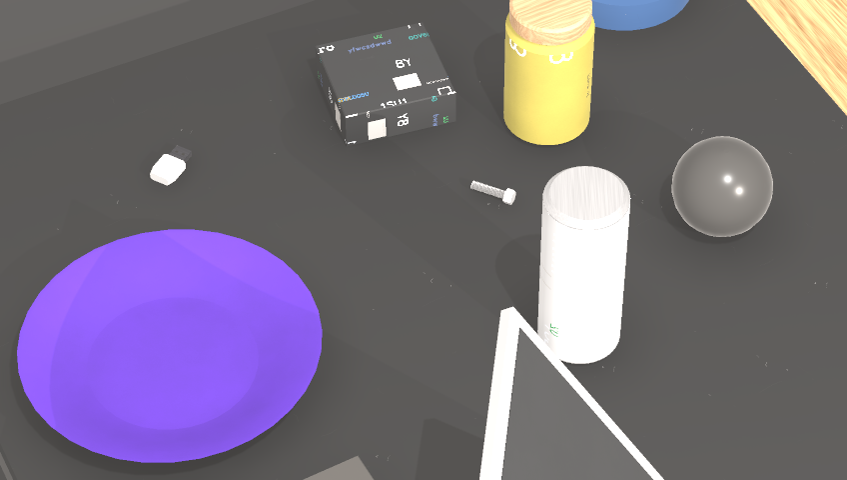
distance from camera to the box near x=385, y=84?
about 1.68 m
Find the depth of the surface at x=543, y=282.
about 1.50 m
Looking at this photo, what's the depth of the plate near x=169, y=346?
about 1.55 m
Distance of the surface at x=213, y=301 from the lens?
about 1.58 m
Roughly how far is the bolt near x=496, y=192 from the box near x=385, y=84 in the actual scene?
about 0.11 m
